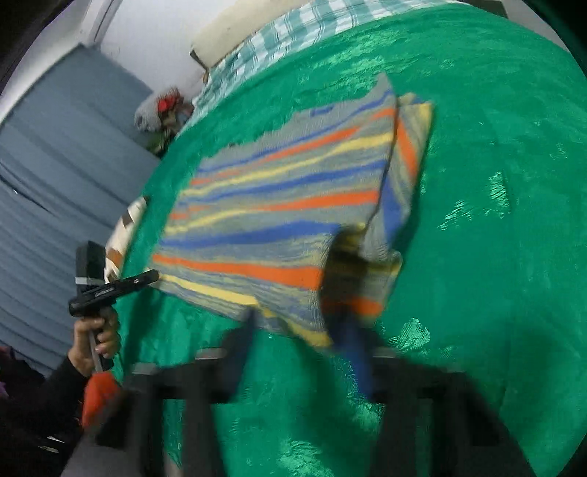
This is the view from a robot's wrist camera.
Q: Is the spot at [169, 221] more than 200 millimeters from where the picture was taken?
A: yes
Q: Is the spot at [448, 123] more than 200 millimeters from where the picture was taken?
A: no
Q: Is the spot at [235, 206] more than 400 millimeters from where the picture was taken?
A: no
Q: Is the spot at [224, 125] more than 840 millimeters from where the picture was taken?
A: no
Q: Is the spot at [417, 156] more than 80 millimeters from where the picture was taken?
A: yes
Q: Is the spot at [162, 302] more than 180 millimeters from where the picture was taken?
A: yes
